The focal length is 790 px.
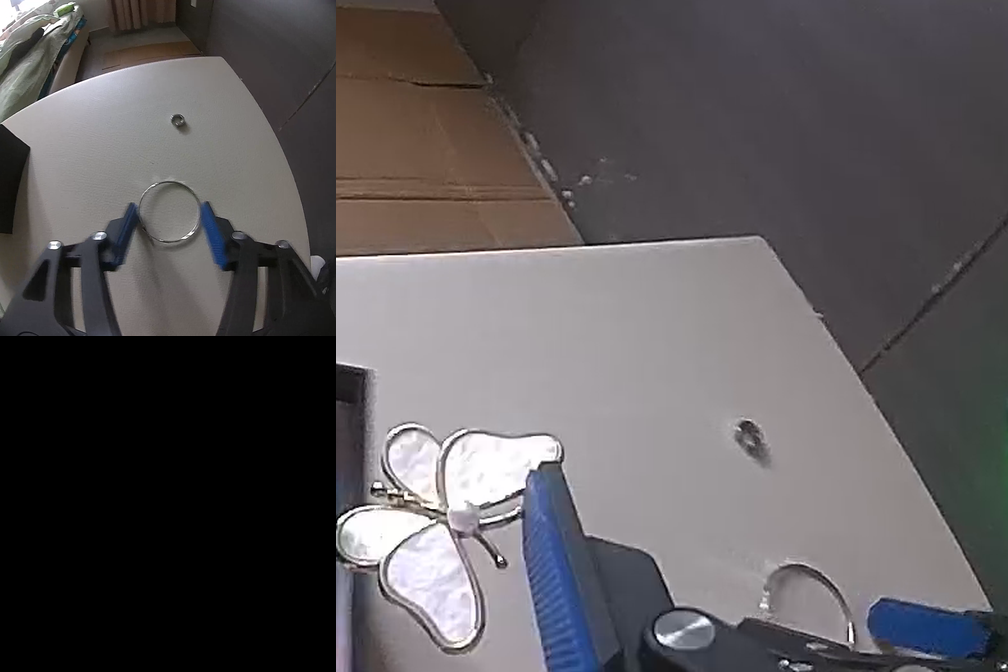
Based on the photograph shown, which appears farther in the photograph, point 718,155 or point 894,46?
point 718,155

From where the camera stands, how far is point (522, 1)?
1.188m

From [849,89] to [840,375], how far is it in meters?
0.481

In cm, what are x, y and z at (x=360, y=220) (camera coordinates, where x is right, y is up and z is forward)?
(-39.4, 14.8, 93.8)

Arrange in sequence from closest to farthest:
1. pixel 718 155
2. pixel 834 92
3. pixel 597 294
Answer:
pixel 597 294 < pixel 834 92 < pixel 718 155

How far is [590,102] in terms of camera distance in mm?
1102

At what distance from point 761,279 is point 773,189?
479mm

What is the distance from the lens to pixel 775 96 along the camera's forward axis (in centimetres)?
88.0

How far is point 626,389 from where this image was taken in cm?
33.9

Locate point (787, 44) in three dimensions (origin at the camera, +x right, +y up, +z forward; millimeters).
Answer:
(147, 323, 857)

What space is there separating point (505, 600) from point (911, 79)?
683 millimetres

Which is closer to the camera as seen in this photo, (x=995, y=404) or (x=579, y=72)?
(x=995, y=404)

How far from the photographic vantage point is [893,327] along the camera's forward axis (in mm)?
808

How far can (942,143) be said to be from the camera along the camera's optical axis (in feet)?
2.439

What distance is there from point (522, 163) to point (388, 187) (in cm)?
25.2

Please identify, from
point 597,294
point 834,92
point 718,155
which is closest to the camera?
point 597,294

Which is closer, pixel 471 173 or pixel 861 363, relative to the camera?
pixel 861 363

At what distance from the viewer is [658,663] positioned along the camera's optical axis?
8.1cm

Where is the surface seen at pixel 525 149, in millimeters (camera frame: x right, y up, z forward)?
(-228, 296, 1215)

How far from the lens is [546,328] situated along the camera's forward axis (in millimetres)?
334

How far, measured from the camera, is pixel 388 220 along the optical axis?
0.966 meters

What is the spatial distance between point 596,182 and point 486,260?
2.623 ft

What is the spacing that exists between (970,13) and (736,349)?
0.513m
